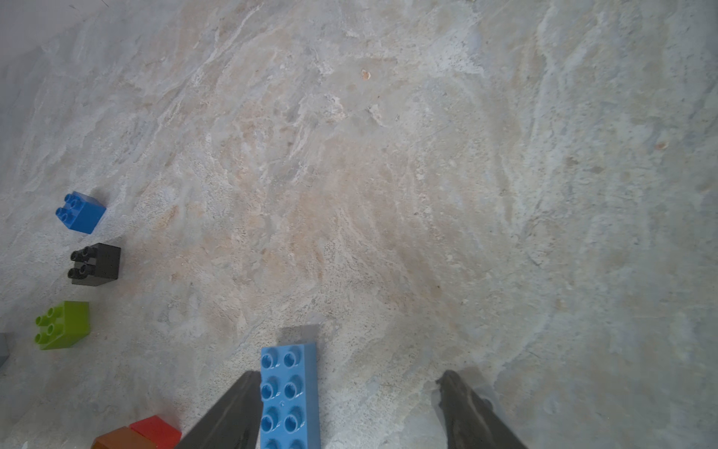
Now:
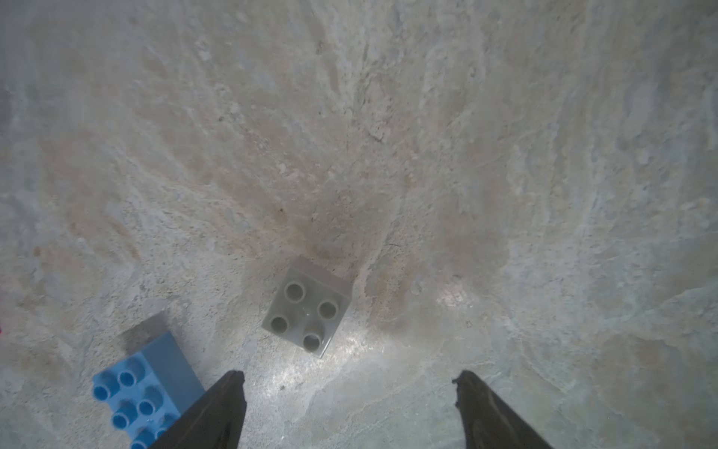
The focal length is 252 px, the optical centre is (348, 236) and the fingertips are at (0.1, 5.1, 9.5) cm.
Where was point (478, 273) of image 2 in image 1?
[626, 423]
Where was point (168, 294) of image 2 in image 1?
[328, 313]
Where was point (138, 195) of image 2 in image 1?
[341, 241]
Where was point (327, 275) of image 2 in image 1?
[462, 355]
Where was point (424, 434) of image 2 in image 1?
out of view
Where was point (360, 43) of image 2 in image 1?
[536, 197]
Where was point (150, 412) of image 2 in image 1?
[290, 396]
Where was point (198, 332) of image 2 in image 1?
[336, 353]
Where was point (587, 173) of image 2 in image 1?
out of view
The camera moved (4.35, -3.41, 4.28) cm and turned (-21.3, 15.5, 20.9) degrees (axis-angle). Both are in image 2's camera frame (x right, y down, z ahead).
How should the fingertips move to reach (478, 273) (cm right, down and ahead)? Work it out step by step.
Match in image 1: (626, 423)
Lens distortion: small, but non-square pixels can throw off triangulation
Depth by eye ≈ 12.8 cm
Right of the camera = (x - centre x) × depth / focal length = (478 - 348) × 12.8 / 252 = 6.6 cm
Down from the camera = (y - centre y) × depth / focal length = (273 - 236) × 12.8 / 252 = 1.9 cm
From the fingertips = (right, down, depth) - fingertips = (6.6, 1.9, 12.8) - (0.1, 5.1, 9.5) = (6.5, -3.2, 3.3) cm
Between the fingers? no
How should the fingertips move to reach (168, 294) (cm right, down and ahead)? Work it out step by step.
Match in image 1: (328, 313)
Lens distortion: small
Corrected for the turn = (328, 313) rotated by (21.3, -15.5, -20.9) degrees = (272, 234)
Disparity in x = 272 - 168 = 104 px
Pixels from centre = 272 - 348 = -76 px
Depth = (focal length × move right - pixels from centre × move ahead) / disparity = (252 × 4.35 - (-76) × 4.28) / 104 = (1096.2 - (-325.28)) / 104 = 1421.48 / 104 = 13.7 cm
Right of the camera ≈ -9.8 cm
Down from the camera ≈ 2.9 cm
From the fingertips = (right, down, depth) - fingertips = (-9.8, 2.9, 13.7) - (0.1, 5.1, 9.5) = (-9.9, -2.2, 4.2) cm
Between the fingers? no
